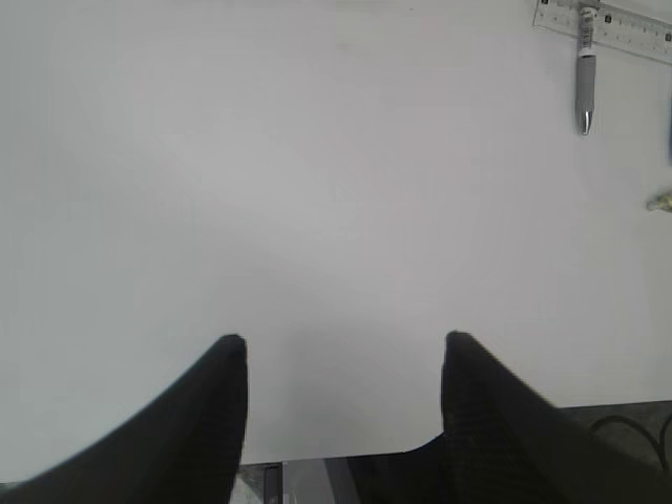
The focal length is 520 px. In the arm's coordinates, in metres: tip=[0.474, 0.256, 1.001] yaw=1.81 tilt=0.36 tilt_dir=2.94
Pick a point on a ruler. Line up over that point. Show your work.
Ruler: pixel (624, 30)
Going straight down, the gripper lands at: (286, 265)
Error right in the picture: about 0.243 m
Error up in the picture: about 0.171 m
Picture right, in the arm's axes = (cos(yaw), sin(yaw)) = (cos(1.81), sin(1.81)) = (-0.237, 0.972)
Picture up, in the arm's axes = (-sin(yaw), cos(yaw)) = (-0.972, -0.237)
Move = error right * picture right + error up * picture up = 0.243 * (-0.237, 0.972) + 0.171 * (-0.972, -0.237) = (-0.224, 0.196) m
Goal = tip + move = (0.474, 0.256) + (-0.224, 0.196) = (0.250, 0.452) m
Distance to move = sqrt((-0.224)^2 + 0.196^2) = 0.298 m
Lined up before the move (within 0.02 m)? 0.298 >= 0.02, so no
